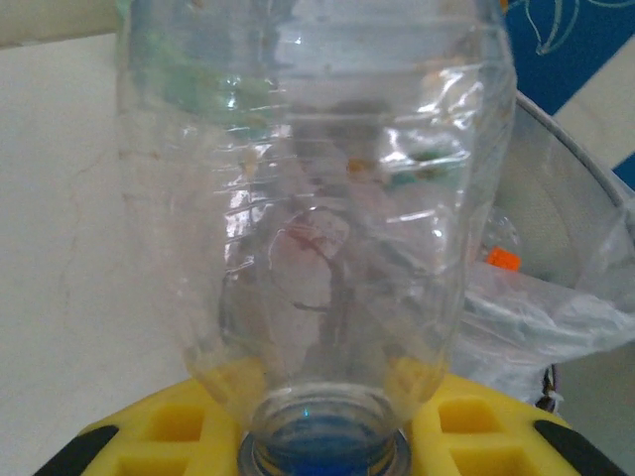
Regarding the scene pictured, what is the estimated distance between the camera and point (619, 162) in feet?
1.961

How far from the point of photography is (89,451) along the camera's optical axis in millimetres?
58

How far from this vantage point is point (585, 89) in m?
0.576

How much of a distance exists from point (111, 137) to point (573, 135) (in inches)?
27.07

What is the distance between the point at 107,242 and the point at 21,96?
24.4cm

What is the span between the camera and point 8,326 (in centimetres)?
32.9

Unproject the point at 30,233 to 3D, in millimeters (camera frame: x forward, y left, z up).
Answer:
(383, 286, 4)

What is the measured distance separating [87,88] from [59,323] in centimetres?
35.0

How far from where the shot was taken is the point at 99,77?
1.815 feet

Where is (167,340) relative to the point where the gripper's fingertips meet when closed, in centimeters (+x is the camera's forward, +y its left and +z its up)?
(27.9, 14.6, -6.4)

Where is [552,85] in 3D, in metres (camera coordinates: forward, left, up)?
(0.602, -0.365, 0.237)

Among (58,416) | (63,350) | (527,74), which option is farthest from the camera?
(527,74)

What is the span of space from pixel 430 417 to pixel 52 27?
0.748 meters

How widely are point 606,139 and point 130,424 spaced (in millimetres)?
733

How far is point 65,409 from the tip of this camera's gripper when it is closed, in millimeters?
315

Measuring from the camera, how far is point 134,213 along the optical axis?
42.7 centimetres

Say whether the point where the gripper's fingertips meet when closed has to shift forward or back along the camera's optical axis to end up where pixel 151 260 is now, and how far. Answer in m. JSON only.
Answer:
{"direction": "forward", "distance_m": 0.305}

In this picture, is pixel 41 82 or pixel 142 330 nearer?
pixel 142 330

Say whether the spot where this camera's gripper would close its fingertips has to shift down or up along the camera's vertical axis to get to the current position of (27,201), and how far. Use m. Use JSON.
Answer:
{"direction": "up", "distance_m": 0.072}

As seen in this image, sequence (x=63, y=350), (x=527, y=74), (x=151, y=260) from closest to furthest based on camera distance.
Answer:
(x=63, y=350) → (x=151, y=260) → (x=527, y=74)

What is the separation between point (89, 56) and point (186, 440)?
0.675 meters

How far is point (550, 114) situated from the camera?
24.58 inches

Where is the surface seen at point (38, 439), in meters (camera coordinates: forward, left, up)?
(0.292, 0.212, -0.153)

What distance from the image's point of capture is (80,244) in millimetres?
396

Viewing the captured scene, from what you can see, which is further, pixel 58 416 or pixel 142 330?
pixel 142 330

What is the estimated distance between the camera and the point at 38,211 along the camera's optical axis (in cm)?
40.0

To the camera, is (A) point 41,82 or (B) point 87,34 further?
(B) point 87,34
